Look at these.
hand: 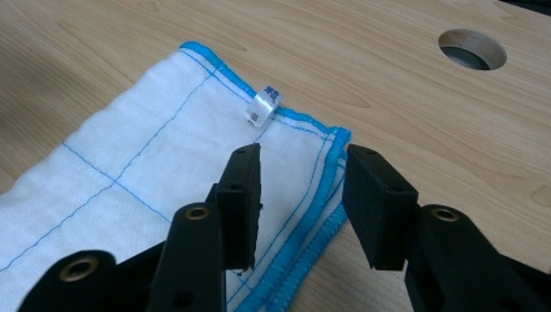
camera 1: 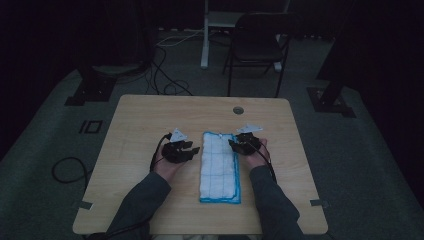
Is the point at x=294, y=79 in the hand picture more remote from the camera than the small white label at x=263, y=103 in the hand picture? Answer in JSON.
{"estimate": true}
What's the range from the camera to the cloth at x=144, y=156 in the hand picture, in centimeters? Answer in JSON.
{"estimate_cm": 14.7}
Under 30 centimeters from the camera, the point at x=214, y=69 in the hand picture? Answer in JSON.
{"estimate": true}
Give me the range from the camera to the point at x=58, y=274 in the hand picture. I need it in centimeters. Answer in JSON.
{"estimate_cm": 5.3}
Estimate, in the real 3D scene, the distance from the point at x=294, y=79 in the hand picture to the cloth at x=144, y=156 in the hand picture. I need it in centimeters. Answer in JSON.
{"estimate_cm": 10.8}
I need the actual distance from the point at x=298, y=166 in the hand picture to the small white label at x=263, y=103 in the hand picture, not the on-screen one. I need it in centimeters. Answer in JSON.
{"estimate_cm": 4.0}
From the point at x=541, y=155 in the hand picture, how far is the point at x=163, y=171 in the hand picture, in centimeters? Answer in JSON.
{"estimate_cm": 21.7}
